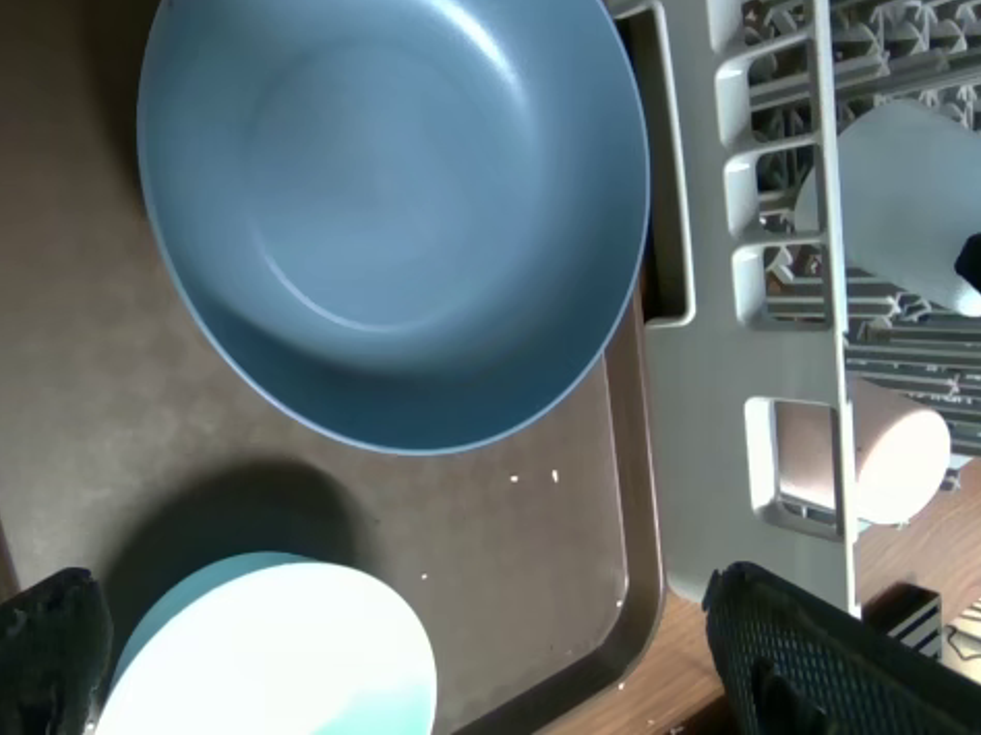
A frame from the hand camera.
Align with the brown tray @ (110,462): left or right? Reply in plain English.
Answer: Measured against the claw, the brown tray @ (110,462) lies left.
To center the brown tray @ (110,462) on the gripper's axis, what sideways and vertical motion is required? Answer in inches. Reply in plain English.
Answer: The in-plane displacement from the gripper axis to the brown tray @ (110,462) amounts to 4.0 in left and 2.4 in down.
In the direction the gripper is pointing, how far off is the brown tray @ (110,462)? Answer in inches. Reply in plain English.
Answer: To be level with the brown tray @ (110,462), the gripper must still advance 4.9 in.
